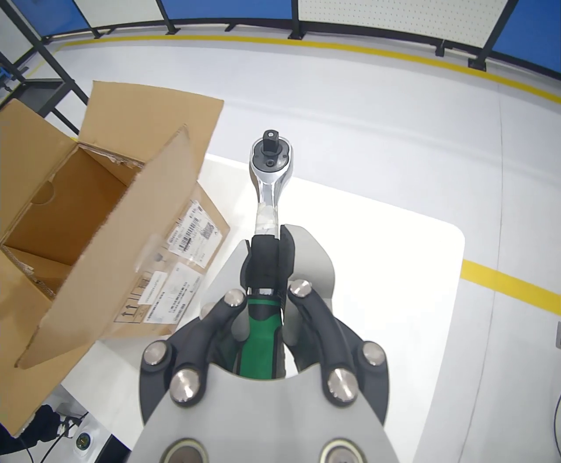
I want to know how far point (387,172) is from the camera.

1.155 meters

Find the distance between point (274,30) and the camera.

1.886 meters

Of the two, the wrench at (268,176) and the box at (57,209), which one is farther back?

the box

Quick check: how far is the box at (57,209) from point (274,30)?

2.465 meters

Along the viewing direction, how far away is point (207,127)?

0.290 meters

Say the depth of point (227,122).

1.464 meters

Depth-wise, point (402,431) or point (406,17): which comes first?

point (402,431)

